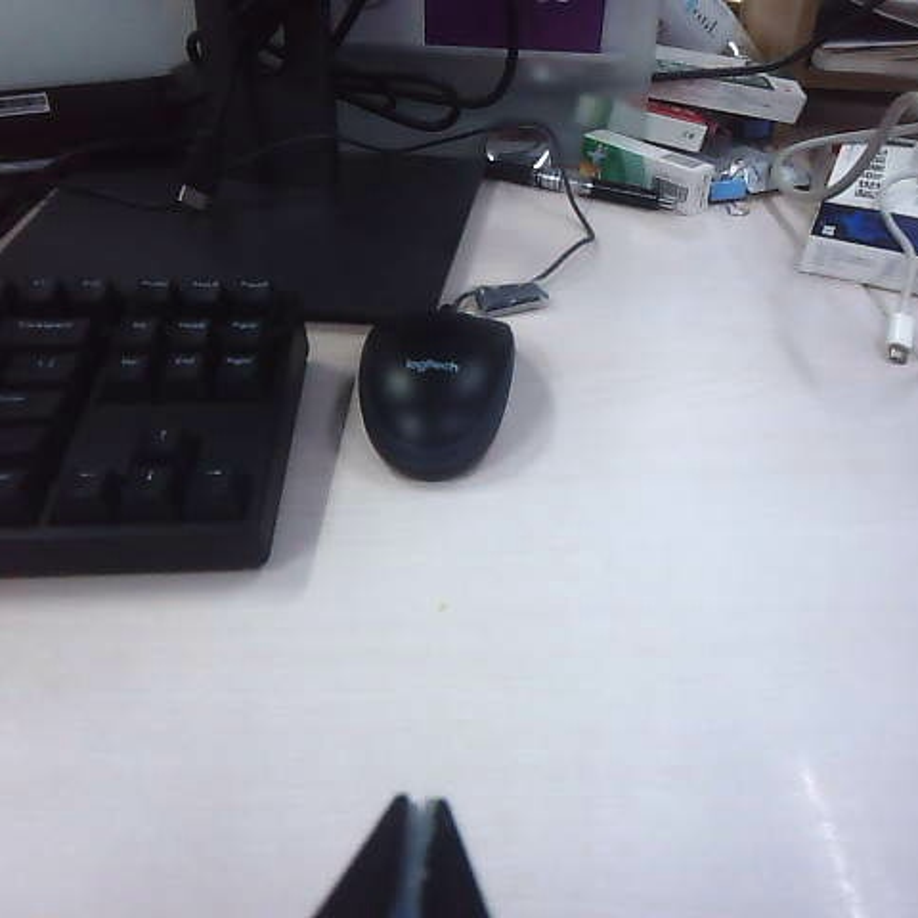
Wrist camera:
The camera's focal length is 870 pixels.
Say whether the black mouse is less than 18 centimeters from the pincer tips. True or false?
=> False
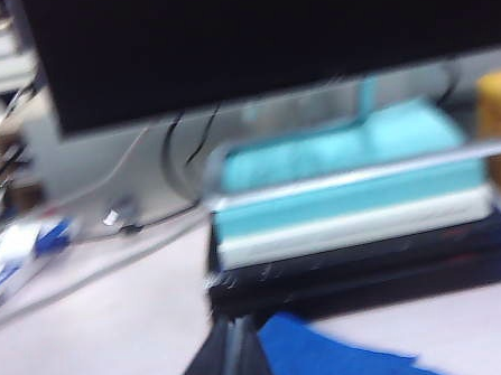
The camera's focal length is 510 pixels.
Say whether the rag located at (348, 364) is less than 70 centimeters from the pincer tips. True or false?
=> True
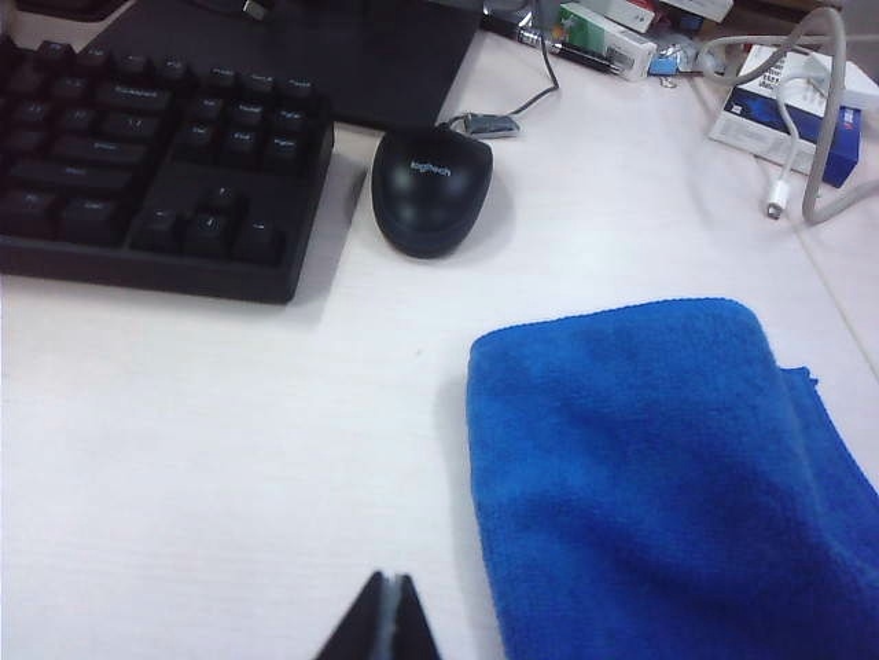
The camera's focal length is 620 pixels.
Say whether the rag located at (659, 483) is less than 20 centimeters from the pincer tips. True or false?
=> True
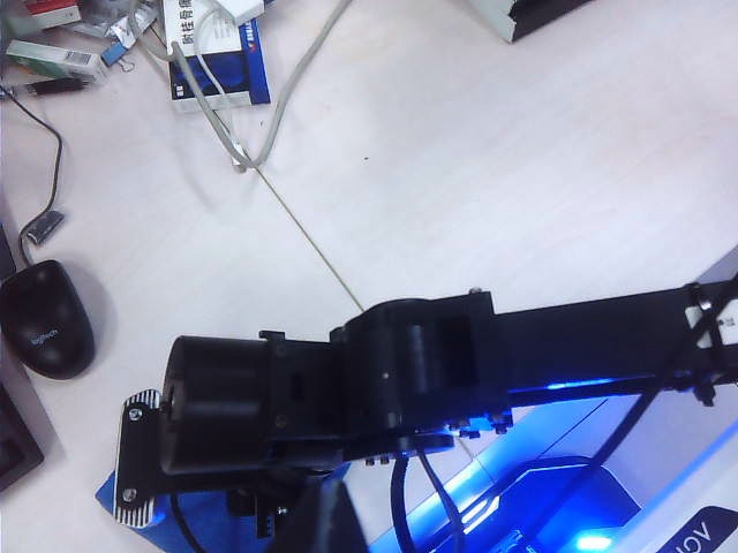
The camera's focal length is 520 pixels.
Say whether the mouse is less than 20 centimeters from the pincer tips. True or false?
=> False
